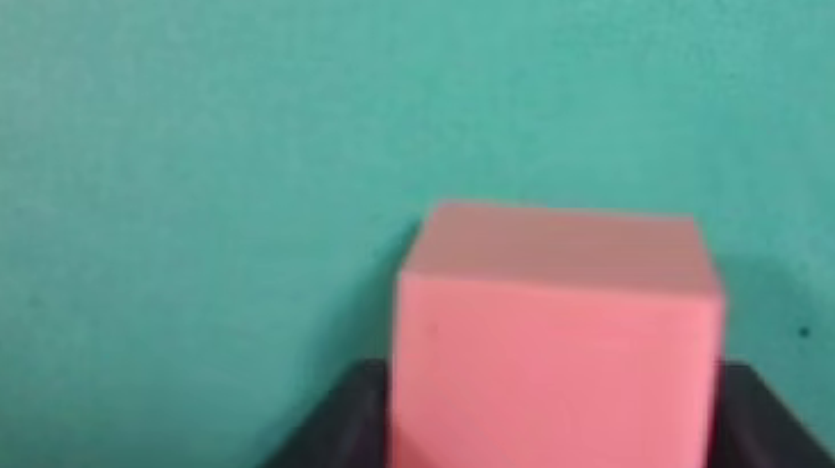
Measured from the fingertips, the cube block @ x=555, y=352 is 1.4 cm away.
